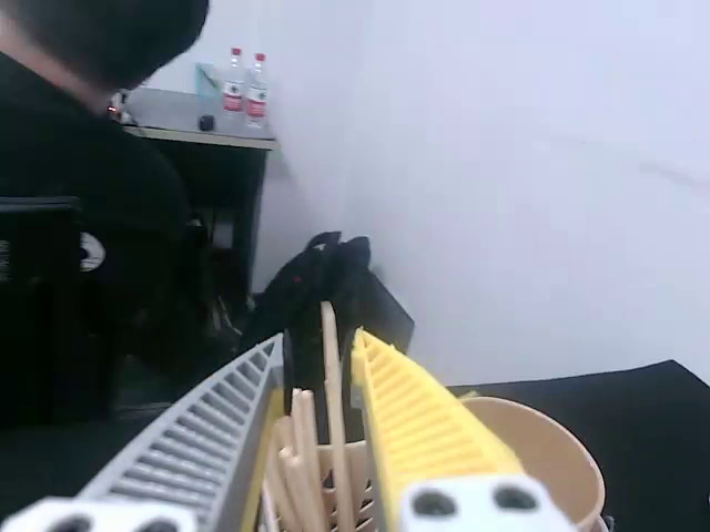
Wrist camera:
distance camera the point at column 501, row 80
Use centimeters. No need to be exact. 89 centimeters.
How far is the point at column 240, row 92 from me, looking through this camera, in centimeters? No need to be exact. 177 centimeters.
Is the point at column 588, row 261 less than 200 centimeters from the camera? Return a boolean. True
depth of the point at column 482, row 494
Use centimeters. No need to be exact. 7 centimeters.
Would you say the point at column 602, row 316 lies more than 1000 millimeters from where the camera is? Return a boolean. False
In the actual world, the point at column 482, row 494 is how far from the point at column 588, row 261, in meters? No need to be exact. 0.76 meters.
